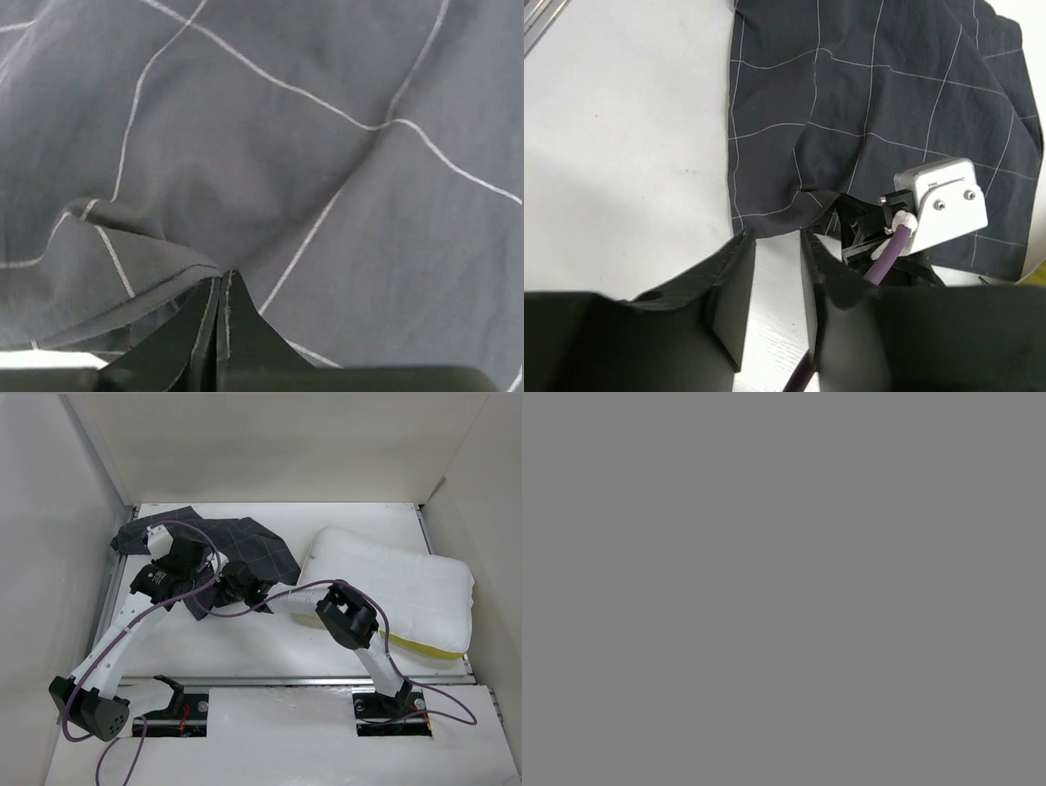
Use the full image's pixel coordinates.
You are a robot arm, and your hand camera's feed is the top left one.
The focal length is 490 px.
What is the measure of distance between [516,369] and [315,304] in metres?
0.078

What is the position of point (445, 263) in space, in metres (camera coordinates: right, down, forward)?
(0.067, 0.025, 0.179)

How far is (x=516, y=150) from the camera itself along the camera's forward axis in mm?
190

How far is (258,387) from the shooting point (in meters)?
0.032

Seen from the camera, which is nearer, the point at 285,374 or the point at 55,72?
the point at 285,374

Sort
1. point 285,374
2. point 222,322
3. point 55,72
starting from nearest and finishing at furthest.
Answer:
point 285,374 < point 222,322 < point 55,72

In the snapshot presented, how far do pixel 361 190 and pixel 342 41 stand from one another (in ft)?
0.191

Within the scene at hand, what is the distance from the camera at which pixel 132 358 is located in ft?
0.265

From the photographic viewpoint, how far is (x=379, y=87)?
0.624 feet

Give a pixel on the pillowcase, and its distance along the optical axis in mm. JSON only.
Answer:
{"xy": [337, 104], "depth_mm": 186}

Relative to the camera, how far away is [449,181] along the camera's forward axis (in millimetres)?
184

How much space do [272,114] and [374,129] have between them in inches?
1.58

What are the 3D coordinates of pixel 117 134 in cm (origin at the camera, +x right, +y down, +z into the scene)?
(-4.5, -1.9, 15.0)

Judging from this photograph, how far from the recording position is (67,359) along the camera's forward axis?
172 millimetres

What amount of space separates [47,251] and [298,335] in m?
0.086

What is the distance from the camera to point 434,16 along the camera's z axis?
7.80 inches

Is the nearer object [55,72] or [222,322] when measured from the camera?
[222,322]

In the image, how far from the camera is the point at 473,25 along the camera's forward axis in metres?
0.198
